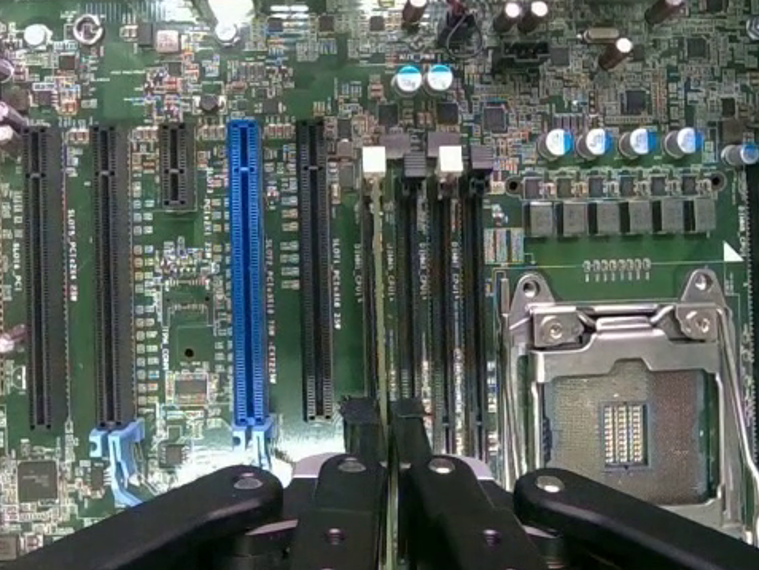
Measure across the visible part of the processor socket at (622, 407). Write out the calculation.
Real size ≈ 7.7 cm
Edge pixels: (501, 409), (743, 407)
Size in pixels = √((743 - 501)² + (409 - 407)²) = 242 px
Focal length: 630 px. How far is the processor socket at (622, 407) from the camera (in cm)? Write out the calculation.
Depth = focal length · real size / size in pixels = 630 · 7.7 / 242 = 20.0 cm
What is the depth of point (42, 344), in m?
0.187
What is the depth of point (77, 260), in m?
0.192
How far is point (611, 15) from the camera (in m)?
0.200
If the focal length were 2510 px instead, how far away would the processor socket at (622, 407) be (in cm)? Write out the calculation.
Depth = focal length · real size / size in pixels = 2510 · 7.7 / 242 = 79.9 cm
